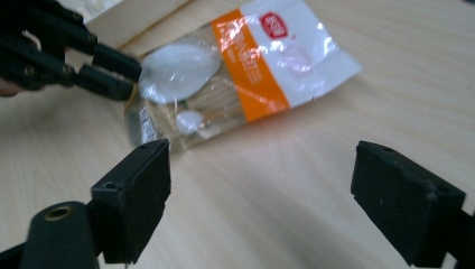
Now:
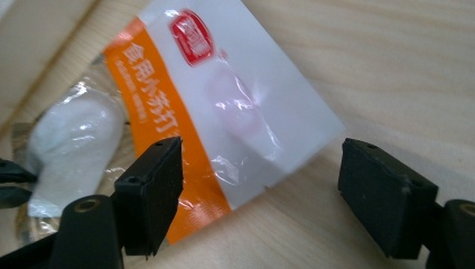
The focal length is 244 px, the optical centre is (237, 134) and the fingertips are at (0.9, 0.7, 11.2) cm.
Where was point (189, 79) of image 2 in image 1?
[269, 46]
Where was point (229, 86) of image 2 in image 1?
[295, 52]
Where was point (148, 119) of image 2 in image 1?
[237, 62]
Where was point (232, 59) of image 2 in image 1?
[299, 40]
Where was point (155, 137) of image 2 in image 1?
[241, 72]
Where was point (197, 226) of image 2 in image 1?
[269, 112]
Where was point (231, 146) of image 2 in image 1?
[293, 80]
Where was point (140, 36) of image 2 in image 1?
[238, 19]
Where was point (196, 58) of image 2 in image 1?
[274, 37]
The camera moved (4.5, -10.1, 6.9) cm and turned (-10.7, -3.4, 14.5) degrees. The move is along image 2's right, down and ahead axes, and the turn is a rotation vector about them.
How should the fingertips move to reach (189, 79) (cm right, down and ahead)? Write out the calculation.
Same point in image 1: (269, 46)
Lens distortion: small
Corrected for the turn = (269, 46) rotated by (10.7, 3.4, -14.5) degrees = (256, -18)
Shift in y = -18 − 79 = -97 px
Pixels from centre = -18 − 134 = -152 px
Depth = (focal length × move down − pixels from centre × move ahead) / shift = (244 × (-10.1) − (-152) × 6.9) / (-97) = (-2464.4 − (-1048.8)) / (-97) = -1415.6 / (-97) = 14.6 cm
Right of the camera = (x − centre x) × depth / focal length = (189 − 237) × 14.6 / 244 = -2.9 cm
Down from the camera = (y − centre y) × depth / focal length = (79 − 134) × 14.6 / 244 = -3.3 cm
From the fingertips = (right, down, depth) − fingertips = (-2.9, -3.3, 14.6) − (0.9, 0.7, 11.2) = (-3.8, -4.0, 3.4) cm
Is that point where the fingertips would close? no
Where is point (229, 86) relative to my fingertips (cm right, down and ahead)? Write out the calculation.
Same point in image 1: (295, 52)
Lens distortion: small
Corrected for the turn = (295, 52) rotated by (10.7, 3.4, -14.5) degrees = (285, -20)
Shift in y = -20 − 86 = -106 px
Pixels from centre = -20 − 134 = -154 px
Depth = (focal length × move down − pixels from centre × move ahead) / shift = (244 × (-10.1) − (-154) × 6.9) / (-106) = (-2464.4 − (-1062.6)) / (-106) = -1401.8 / (-106) = 13.2 cm
Right of the camera = (x − centre x) × depth / focal length = (229 − 237) × 13.2 / 244 = -0.4 cm
Down from the camera = (y − centre y) × depth / focal length = (86 − 134) × 13.2 / 244 = -2.6 cm
From the fingertips = (right, down, depth) − fingertips = (-0.4, -2.6, 13.2) − (0.9, 0.7, 11.2) = (-1.3, -3.3, 2.0) cm
Is that point where the fingertips would close? no
